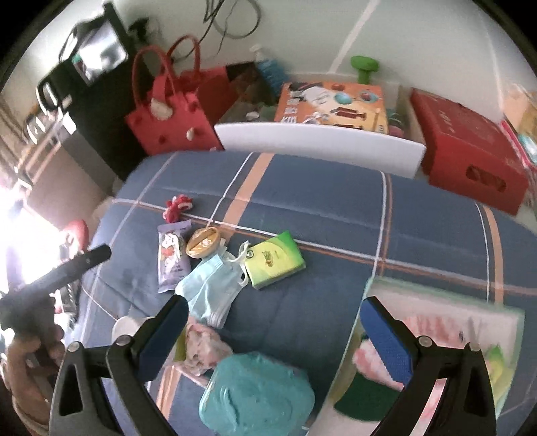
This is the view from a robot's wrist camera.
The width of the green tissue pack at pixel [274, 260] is 65 millimetres.
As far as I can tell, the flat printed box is 353 millimetres from the camera.
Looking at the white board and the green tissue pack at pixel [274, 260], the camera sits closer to the green tissue pack.
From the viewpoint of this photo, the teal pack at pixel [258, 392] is 119 millimetres away.
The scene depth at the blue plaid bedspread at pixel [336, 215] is 271 millimetres.
